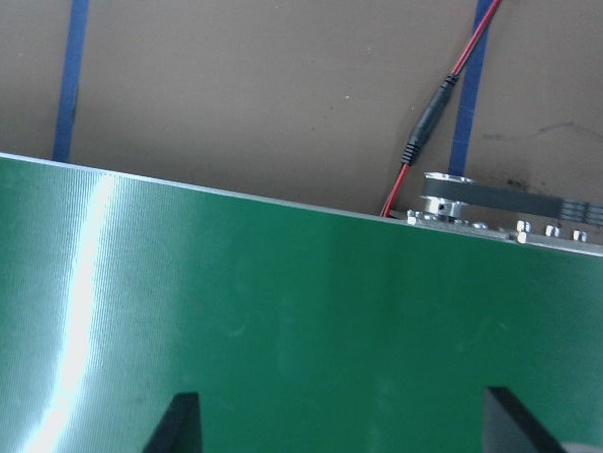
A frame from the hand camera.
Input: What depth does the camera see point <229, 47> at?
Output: 28.0 cm
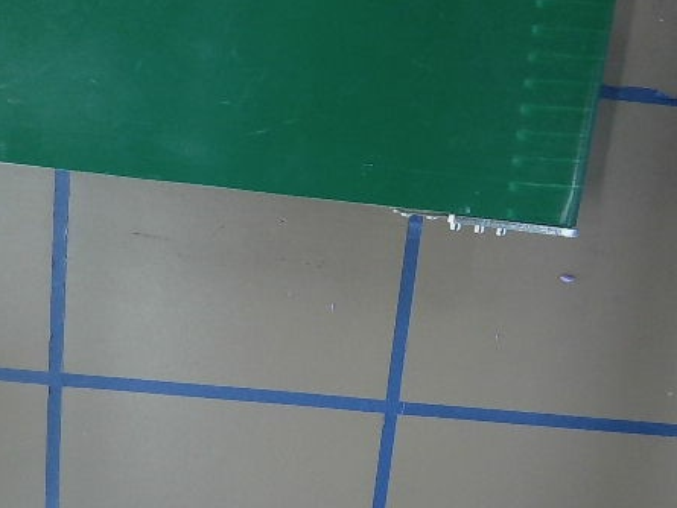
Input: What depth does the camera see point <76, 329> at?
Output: 50.2 cm
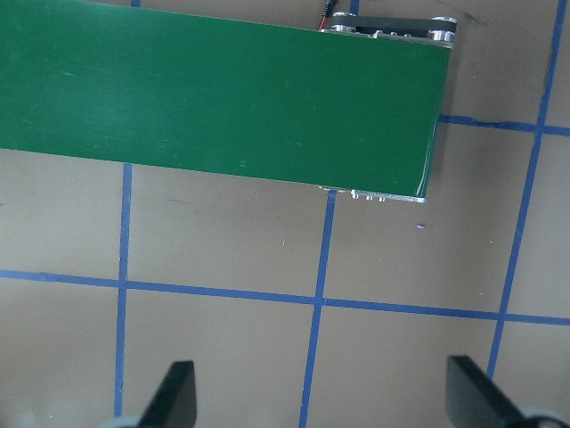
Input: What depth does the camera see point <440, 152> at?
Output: 49.4 cm
